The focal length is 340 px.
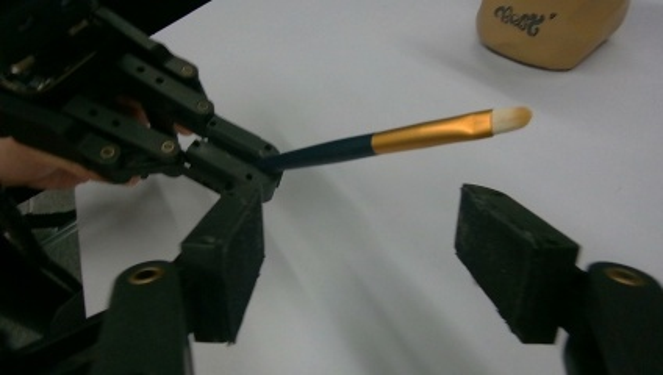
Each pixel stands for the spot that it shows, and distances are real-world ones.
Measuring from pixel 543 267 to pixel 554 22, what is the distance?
7.59 inches

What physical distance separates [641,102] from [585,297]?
19.2 cm

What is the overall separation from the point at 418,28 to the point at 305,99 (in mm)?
116

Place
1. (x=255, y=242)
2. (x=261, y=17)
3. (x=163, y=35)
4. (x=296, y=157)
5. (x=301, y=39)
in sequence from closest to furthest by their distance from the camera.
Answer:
(x=255, y=242), (x=296, y=157), (x=301, y=39), (x=261, y=17), (x=163, y=35)

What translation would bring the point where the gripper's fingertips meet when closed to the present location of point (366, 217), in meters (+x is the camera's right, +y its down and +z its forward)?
(0.011, 0.011, 0.081)

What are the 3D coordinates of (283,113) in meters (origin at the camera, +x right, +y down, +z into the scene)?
(-0.037, -0.058, 0.268)

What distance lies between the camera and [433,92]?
0.24m

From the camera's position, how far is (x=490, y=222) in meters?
0.08

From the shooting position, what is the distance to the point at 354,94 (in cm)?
26.0

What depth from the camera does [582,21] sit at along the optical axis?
192 mm

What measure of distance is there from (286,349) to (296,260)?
0.151ft

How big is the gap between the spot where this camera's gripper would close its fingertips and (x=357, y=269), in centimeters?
7.4

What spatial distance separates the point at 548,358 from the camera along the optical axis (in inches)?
5.23

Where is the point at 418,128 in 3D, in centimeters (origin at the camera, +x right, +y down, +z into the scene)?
(2.5, -1.7, 9.7)

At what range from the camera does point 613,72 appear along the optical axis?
0.679 feet

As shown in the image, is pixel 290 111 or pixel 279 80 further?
pixel 279 80

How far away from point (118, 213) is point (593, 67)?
0.34 meters

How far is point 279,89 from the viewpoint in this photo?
0.948 feet

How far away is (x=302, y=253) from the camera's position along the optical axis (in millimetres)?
190

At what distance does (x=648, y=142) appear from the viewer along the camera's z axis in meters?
0.17

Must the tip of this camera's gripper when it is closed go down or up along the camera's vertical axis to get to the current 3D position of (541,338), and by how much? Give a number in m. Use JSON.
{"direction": "down", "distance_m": 0.025}

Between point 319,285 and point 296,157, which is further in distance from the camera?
point 319,285

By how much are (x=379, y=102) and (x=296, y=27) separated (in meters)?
0.16

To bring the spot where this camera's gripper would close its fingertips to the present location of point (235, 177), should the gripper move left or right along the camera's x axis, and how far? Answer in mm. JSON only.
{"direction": "left", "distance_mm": 49}

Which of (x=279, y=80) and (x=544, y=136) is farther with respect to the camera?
(x=279, y=80)

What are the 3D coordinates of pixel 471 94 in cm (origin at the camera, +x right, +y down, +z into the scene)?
(9.5, -6.2, 22.8)

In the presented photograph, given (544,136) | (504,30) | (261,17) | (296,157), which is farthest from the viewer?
(261,17)
